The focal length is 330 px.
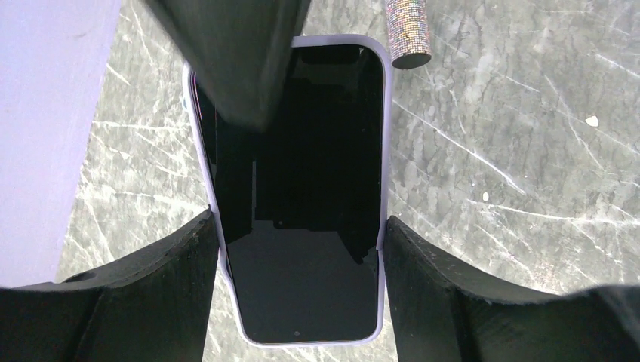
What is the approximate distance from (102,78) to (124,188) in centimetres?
18.5

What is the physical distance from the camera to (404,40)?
1.004ft

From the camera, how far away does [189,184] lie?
0.438 m

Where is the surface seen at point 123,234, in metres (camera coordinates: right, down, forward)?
(-0.290, 0.077, 0.479)

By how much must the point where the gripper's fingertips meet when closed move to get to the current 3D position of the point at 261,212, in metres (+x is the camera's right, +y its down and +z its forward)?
(-0.018, -0.005, -0.011)

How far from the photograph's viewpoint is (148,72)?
1.559 ft

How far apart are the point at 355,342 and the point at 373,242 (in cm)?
6.3

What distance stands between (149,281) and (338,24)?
0.361 m

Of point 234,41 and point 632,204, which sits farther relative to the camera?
point 632,204

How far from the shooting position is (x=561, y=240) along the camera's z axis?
0.929 ft

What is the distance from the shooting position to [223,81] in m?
0.083

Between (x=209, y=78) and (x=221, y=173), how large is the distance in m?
0.054

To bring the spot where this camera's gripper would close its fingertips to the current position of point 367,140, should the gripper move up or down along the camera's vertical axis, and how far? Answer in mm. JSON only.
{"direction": "up", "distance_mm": 34}

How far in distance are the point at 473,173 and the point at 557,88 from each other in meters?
0.103

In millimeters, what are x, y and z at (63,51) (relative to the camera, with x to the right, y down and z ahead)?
(-362, -186, 456)

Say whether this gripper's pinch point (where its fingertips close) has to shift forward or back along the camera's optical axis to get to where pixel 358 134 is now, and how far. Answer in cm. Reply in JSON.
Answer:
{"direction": "back", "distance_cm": 2.5}

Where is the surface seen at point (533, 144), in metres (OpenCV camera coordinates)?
(0.195, -0.035, 0.294)

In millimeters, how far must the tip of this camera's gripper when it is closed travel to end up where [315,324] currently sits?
56

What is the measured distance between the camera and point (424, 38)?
30.3cm

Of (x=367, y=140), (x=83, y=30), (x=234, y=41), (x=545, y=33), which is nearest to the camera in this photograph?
(x=234, y=41)

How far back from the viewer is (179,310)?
0.096 m

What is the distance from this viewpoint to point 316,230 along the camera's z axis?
141mm

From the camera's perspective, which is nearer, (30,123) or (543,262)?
(543,262)

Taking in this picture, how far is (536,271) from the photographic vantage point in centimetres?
28.9

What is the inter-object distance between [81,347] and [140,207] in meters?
0.462

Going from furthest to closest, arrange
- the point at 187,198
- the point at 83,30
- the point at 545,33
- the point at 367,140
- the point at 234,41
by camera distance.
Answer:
the point at 83,30
the point at 187,198
the point at 545,33
the point at 367,140
the point at 234,41

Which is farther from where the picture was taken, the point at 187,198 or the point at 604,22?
the point at 187,198
